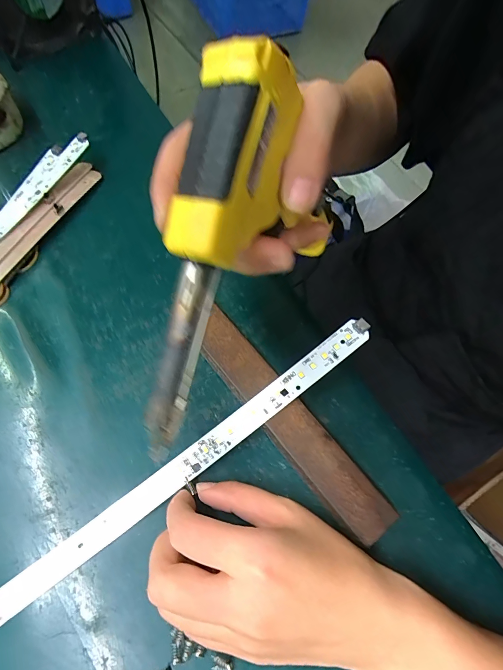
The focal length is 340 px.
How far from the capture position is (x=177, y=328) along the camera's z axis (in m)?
0.157

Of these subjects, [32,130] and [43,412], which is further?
[32,130]

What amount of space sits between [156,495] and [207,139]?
0.188m

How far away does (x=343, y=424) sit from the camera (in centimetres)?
23.9

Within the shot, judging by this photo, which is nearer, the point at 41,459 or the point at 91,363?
the point at 41,459

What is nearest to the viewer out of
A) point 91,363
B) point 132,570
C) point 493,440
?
point 132,570

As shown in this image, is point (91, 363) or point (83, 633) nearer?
point (83, 633)

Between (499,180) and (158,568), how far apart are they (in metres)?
0.280

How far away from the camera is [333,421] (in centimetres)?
23.9

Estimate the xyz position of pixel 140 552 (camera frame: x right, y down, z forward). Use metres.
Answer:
(-0.069, 0.134, 0.183)

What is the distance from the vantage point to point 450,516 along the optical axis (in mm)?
217

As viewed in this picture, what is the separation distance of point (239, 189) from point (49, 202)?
23.9 cm

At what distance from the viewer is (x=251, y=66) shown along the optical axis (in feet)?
0.468

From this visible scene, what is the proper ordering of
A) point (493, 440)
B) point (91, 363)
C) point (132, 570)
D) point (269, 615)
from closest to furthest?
point (269, 615) → point (132, 570) → point (91, 363) → point (493, 440)

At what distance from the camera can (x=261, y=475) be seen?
0.710ft

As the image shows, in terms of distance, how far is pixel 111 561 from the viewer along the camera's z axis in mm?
178

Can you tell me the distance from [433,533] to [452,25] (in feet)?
1.000

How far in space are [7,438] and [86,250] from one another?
6.58 inches

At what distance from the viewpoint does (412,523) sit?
0.211m

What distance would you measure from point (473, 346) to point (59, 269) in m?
0.323

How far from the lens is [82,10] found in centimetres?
45.1

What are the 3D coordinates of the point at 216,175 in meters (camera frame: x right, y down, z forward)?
(-0.016, -0.061, 0.146)

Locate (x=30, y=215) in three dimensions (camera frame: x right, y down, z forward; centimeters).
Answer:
(-19.5, -10.0, 29.3)
